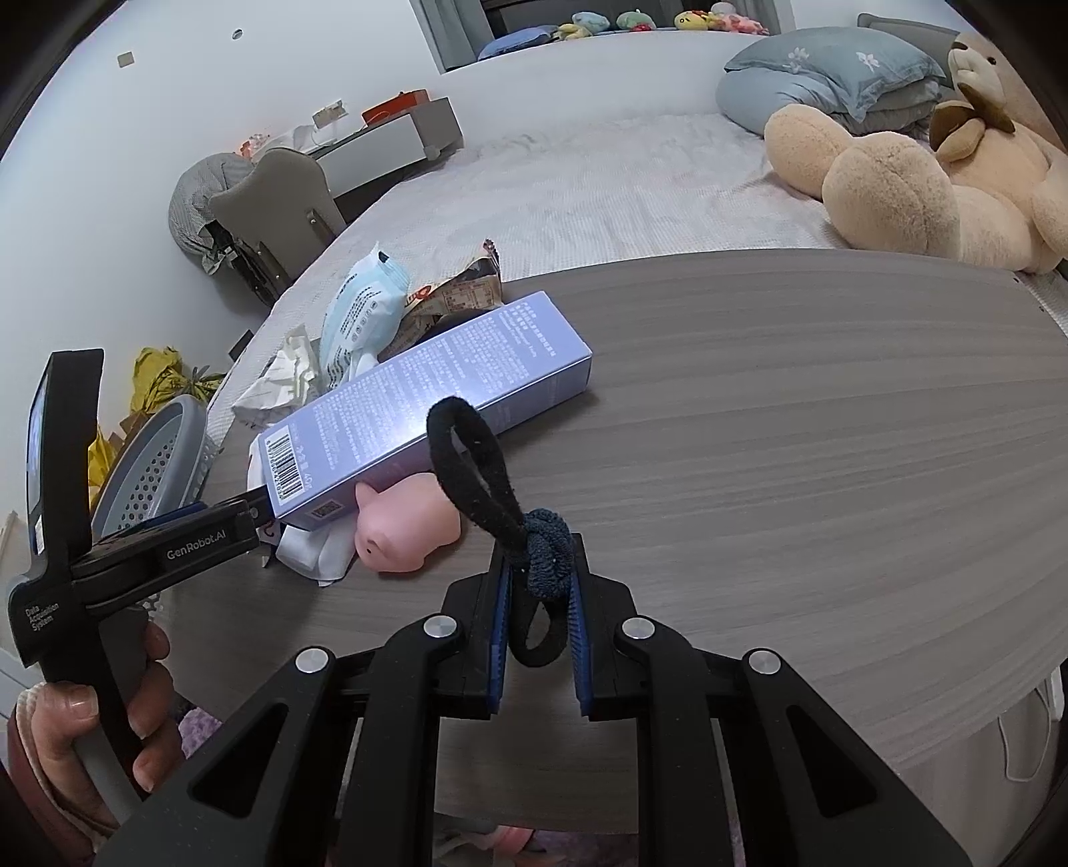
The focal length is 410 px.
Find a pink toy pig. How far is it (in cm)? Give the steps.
Location: (402, 522)
Endpoints: (399, 481), (413, 571)
Apparent size = √((413 - 399)² + (571 - 481)²) = 91 px
True size ≈ 3.6 cm
Distance = focal length × true size / apparent size = 410 × 3.6 / 91 = 16.2 cm
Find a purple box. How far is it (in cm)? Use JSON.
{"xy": [517, 359], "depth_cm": 16.8}
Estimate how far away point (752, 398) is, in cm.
16.7
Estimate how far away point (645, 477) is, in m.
0.160
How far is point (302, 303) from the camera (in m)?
0.684
